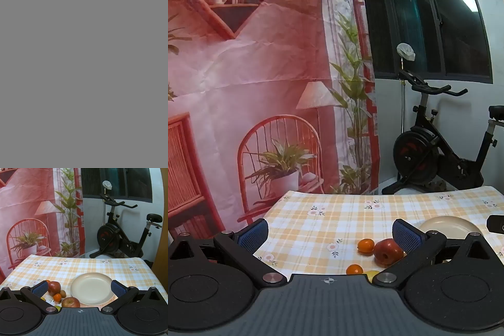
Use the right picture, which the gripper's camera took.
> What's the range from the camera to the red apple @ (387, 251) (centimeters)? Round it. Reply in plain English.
Seen from the camera, the red apple @ (387, 251) lies at a depth of 37 cm.
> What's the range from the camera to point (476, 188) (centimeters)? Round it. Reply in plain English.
Seen from the camera, point (476, 188) lies at a depth of 64 cm.
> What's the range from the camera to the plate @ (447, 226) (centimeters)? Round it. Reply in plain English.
Seen from the camera, the plate @ (447, 226) lies at a depth of 46 cm.
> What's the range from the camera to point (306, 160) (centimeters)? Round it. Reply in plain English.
Seen from the camera, point (306, 160) lies at a depth of 86 cm.
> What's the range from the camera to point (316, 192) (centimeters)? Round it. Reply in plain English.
Seen from the camera, point (316, 192) lies at a depth of 94 cm.
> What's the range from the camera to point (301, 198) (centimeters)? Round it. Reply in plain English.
Seen from the camera, point (301, 198) lies at a depth of 71 cm.
